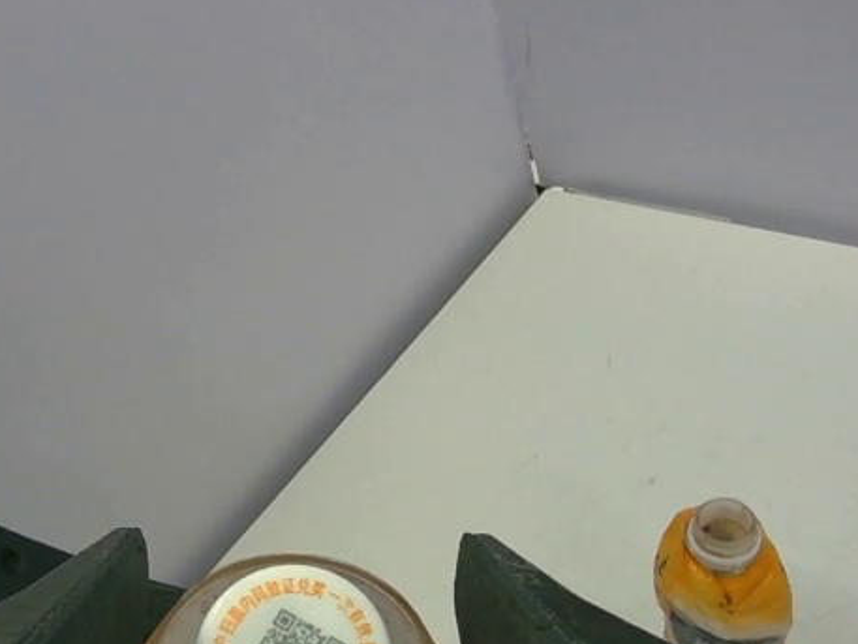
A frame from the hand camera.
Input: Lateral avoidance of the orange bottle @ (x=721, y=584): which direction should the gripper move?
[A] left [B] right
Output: A
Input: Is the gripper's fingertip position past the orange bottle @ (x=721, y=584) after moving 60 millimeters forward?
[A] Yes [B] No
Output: B
